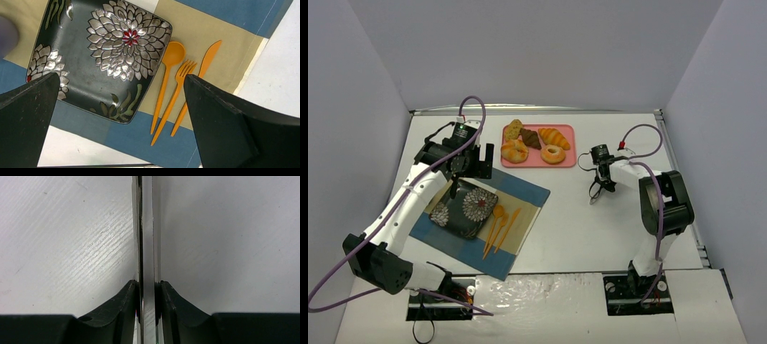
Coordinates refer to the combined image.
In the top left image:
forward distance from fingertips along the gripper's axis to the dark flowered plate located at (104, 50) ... 142 millimetres.
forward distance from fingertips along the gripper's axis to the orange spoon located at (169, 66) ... 124 millimetres.
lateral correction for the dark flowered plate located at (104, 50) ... Left.
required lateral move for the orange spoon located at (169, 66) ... Right.
